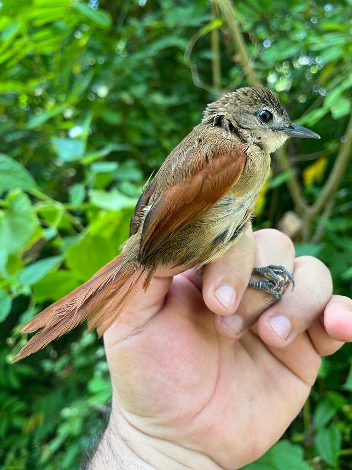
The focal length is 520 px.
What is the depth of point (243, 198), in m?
0.223
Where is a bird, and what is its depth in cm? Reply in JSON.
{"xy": [187, 212], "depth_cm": 21.2}
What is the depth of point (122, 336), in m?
0.234
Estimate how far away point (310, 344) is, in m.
0.244
